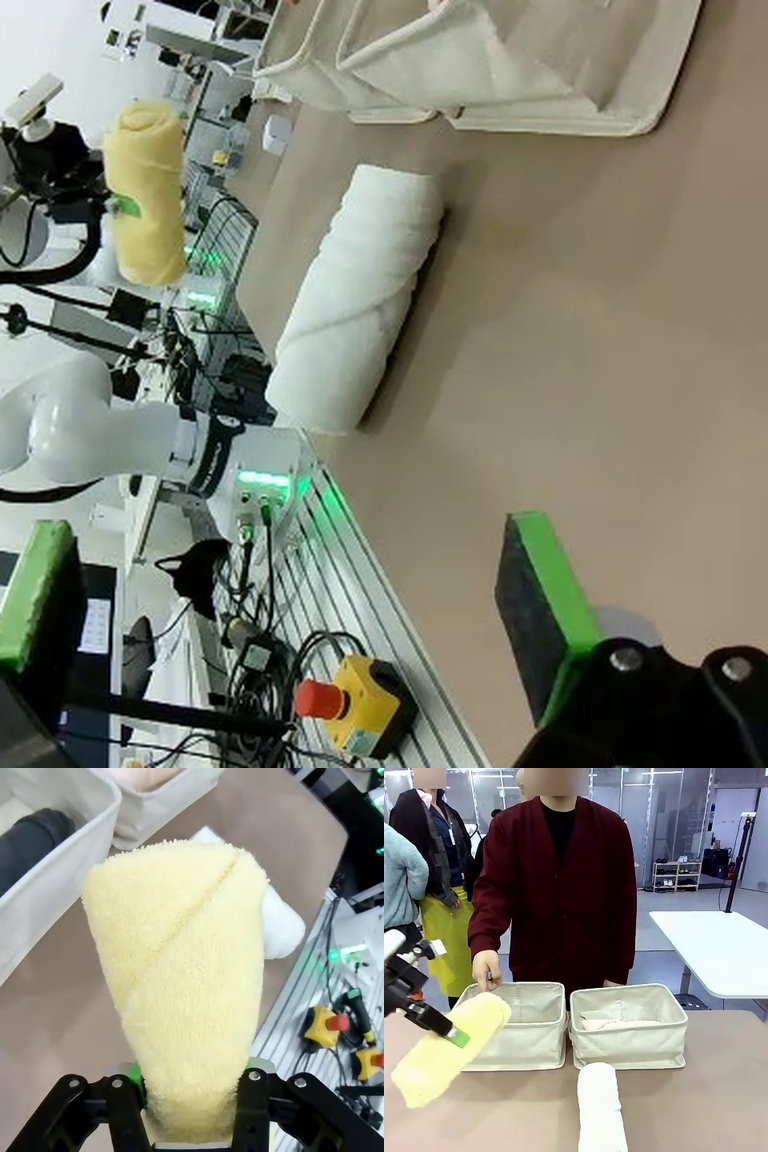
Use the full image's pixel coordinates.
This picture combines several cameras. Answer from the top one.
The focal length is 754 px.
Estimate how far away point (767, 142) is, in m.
0.29
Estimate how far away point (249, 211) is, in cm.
231.6
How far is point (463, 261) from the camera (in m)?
0.53
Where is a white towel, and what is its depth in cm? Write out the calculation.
Pixel: (360, 297)
Opposite edges: (302, 429), (404, 172)
Apparent size = √((404 − 302)² + (429 − 172)²) = 277 px
Real size ≈ 21.4 cm
Distance = focal length × real size / apparent size = 754 × 21.4 / 277 = 58.3 cm
